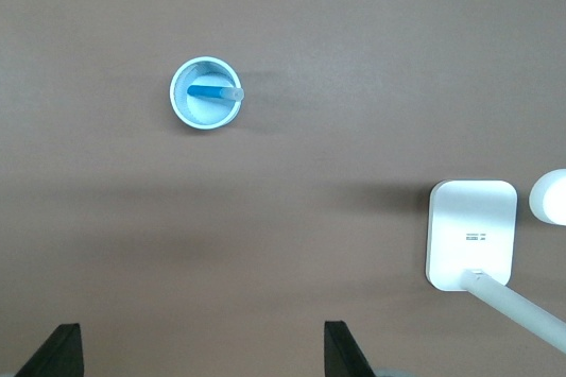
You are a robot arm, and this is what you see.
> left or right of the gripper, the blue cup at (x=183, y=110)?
Left
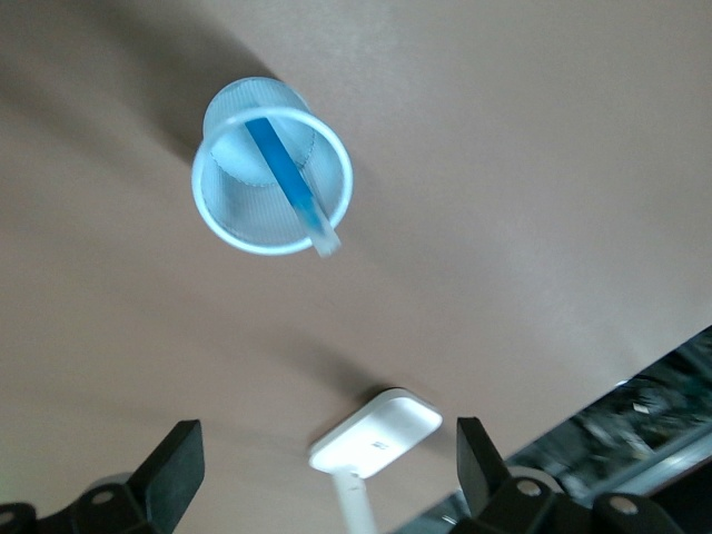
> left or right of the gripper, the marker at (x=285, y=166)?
Left
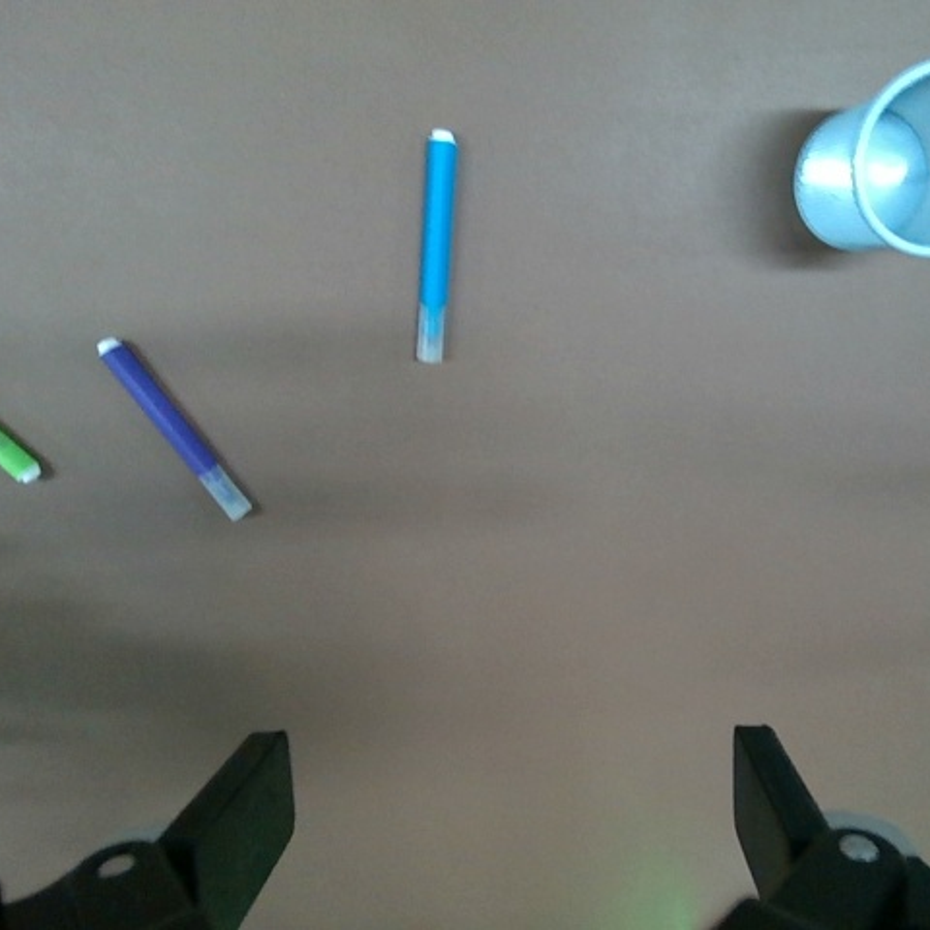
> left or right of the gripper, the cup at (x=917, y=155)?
Right
